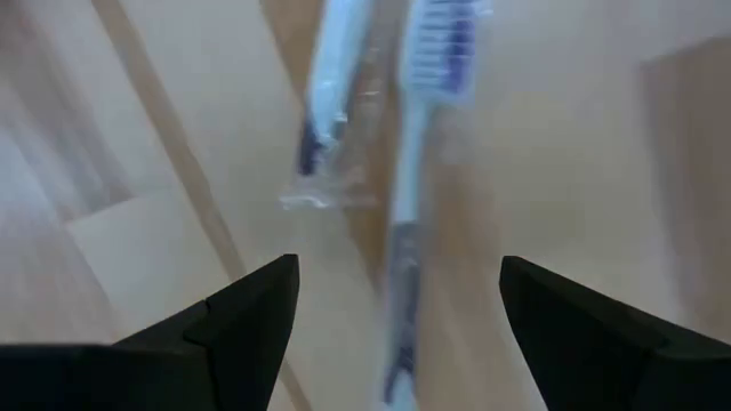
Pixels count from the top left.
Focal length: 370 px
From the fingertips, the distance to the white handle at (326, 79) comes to 5.7 centimetres.
